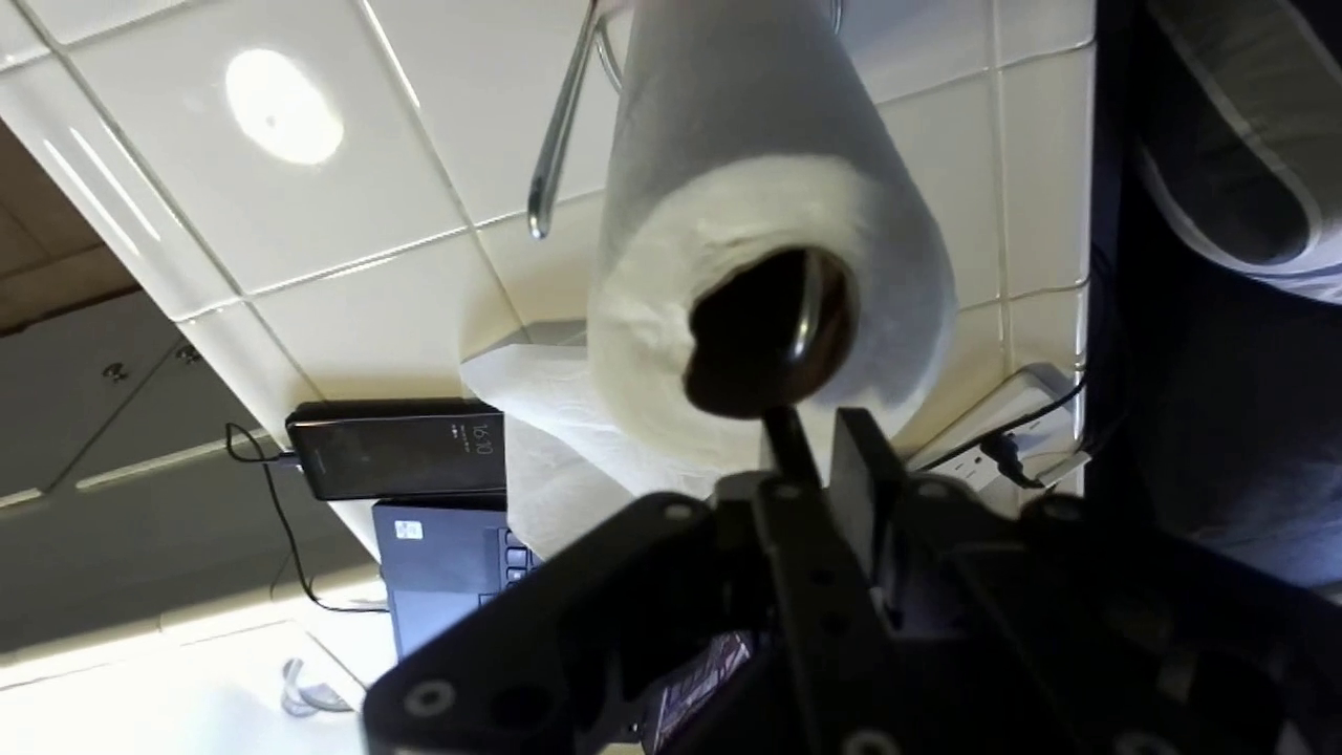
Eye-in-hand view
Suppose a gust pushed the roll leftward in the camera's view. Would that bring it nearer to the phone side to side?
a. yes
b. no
a
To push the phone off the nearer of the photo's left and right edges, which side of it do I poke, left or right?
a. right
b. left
a
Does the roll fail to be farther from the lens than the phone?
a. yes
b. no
a
